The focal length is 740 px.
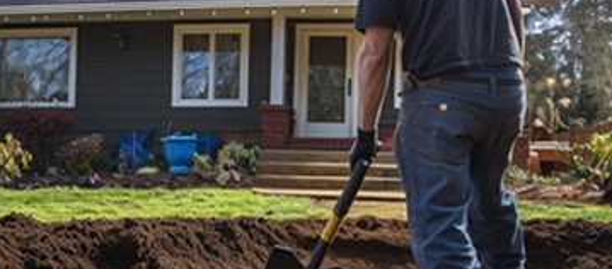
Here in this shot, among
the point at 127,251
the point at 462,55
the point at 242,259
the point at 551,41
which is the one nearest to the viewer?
the point at 462,55

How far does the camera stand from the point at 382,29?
2670mm

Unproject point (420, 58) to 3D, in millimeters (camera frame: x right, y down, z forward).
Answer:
(397, -265, 2639)

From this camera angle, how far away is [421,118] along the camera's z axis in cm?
260

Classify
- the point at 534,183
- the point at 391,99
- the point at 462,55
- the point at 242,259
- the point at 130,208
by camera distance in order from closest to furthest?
the point at 462,55
the point at 242,259
the point at 130,208
the point at 534,183
the point at 391,99

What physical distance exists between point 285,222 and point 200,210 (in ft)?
5.45

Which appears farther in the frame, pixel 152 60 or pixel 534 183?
pixel 152 60

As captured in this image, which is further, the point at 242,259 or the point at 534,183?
the point at 534,183

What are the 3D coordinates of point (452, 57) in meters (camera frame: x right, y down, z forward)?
(0.50, -0.26, 2.59)

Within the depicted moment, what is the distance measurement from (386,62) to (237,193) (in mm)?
5896

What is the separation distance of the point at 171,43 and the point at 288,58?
2.05m

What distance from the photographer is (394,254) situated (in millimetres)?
5013

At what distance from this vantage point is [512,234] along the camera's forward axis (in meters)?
3.04

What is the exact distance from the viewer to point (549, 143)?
16176mm

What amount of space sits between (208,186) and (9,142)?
3077 millimetres

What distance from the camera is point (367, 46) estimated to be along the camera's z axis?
2.70m

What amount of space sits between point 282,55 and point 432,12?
9.44 meters

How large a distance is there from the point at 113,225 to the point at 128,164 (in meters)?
7.74

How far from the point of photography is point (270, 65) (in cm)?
1254

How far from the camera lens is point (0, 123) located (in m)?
12.1

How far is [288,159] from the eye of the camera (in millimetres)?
10243

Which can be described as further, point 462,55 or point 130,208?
point 130,208

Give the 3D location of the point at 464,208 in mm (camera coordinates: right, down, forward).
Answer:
(537, 254, 2556)
